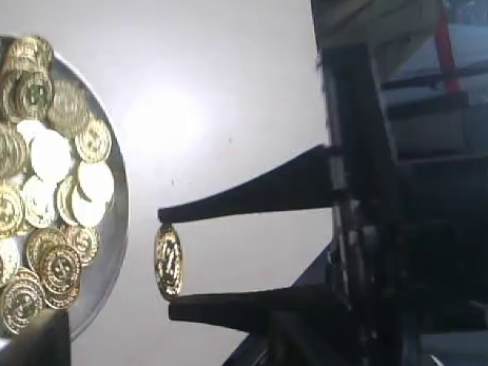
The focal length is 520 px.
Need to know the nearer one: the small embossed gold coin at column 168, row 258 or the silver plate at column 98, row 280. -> The small embossed gold coin.
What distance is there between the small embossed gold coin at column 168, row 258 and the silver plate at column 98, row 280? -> 14.8 centimeters.
